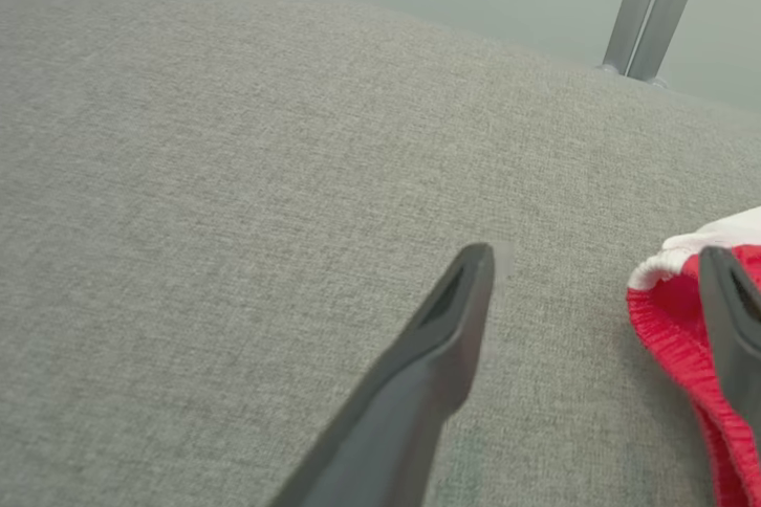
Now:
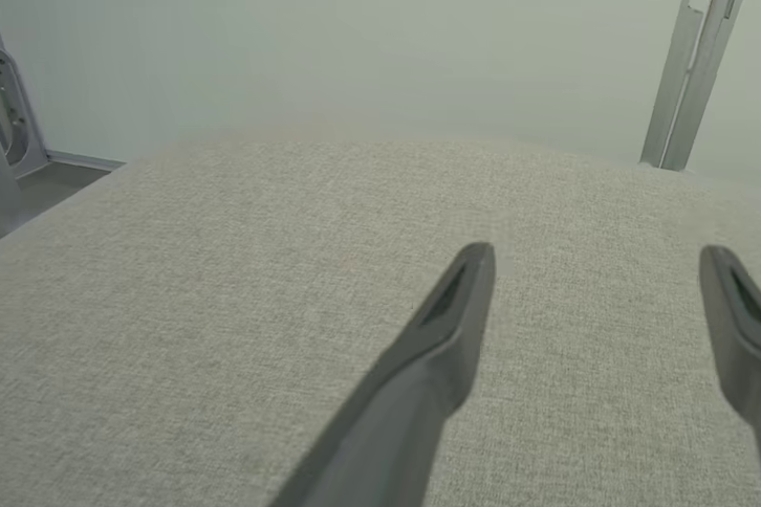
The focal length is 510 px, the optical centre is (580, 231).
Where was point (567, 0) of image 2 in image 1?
out of view
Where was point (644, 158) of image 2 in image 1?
[607, 60]
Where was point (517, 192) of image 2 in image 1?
[385, 93]
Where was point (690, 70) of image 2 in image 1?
out of view
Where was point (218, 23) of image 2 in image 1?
out of view
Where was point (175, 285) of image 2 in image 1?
out of view
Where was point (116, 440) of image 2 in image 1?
out of view
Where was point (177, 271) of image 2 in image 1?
out of view
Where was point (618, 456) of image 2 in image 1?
out of view
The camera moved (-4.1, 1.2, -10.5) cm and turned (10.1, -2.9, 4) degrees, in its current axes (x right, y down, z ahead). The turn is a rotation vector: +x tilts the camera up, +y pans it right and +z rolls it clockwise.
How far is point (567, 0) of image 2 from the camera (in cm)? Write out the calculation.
Match in image 1: out of view, so can't triangulate
Estimated depth ≈ 67.5 cm
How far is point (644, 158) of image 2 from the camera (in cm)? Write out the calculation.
Match in image 1: (607, 60)
Lens distortion: small
Without the rotation = (607, 60) rotated by (-10.1, 2.9, -4) degrees = (623, 153)
Shift in x = 623 - 644 = -21 px
Pixels from centre = 623 - 580 = 43 px
Depth = (focal length * move right - pixels from centre * move ahead) / shift = (510 * (-4.1) - 43 * (-10.5)) / (-21) = (-2091 - (-451.5)) / (-21) = -1639.5 / (-21) = 78.1 cm
